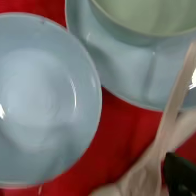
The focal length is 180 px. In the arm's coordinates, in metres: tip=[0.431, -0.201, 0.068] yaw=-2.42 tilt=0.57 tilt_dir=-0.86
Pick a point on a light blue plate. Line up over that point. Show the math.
Light blue plate: pixel (122, 71)
Going straight down, the gripper lands at: (77, 153)
Gap right in the picture ≈ 0.042 m
Gap up in the picture ≈ 0.068 m
Picture right, in the arm's axes = (cos(yaw), sin(yaw)) = (cos(-2.42), sin(-2.42)) = (-0.751, -0.661)
Picture up, in the arm's axes = (-sin(yaw), cos(yaw)) = (0.661, -0.751)
Move = gap right × picture right + gap up × picture up = 0.042 × (-0.751, -0.661) + 0.068 × (0.661, -0.751) = (0.013, -0.079) m
Goal = tip + move = (0.431, -0.201) + (0.013, -0.079) = (0.444, -0.280) m
Distance to move = √(0.013² + (-0.079)²) = 0.080 m
Lined up before the move (within 0.02 m)? 0.080 ≥ 0.02, so no
